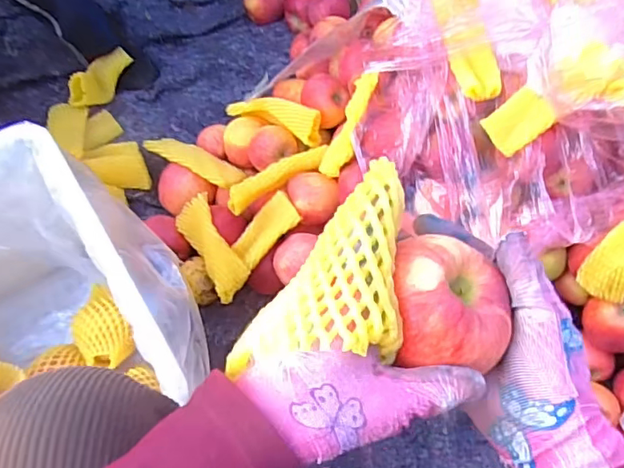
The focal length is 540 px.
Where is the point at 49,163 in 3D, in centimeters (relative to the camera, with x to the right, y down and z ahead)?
(-26.1, -7.0, 53.5)

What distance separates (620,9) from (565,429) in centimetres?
46.0

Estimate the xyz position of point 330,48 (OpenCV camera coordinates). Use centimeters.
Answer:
(2.7, -26.6, 77.5)

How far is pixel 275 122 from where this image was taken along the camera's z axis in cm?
76.9

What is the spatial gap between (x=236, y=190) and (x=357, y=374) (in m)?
0.49

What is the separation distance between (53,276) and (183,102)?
0.36 m

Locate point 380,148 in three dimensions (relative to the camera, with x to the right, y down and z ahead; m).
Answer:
(0.082, -0.103, 0.653)

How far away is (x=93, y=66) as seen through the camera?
0.90m

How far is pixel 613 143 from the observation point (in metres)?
0.63

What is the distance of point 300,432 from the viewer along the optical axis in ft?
0.80

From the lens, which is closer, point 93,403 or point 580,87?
point 93,403

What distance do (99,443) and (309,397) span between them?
131mm

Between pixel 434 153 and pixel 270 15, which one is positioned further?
pixel 270 15

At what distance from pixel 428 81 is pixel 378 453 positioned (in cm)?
46.5

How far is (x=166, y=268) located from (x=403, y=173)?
1.004 feet

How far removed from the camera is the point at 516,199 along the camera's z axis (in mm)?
646

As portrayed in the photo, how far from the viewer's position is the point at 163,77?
938 millimetres

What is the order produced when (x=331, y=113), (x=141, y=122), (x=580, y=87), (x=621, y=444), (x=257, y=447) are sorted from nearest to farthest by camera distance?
(x=257, y=447), (x=621, y=444), (x=580, y=87), (x=331, y=113), (x=141, y=122)

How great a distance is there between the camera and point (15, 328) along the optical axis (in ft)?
2.33

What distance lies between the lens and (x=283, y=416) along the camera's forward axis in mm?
246

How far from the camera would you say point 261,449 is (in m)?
0.24

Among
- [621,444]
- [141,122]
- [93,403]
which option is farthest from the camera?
[141,122]

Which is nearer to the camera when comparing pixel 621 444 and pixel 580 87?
pixel 621 444
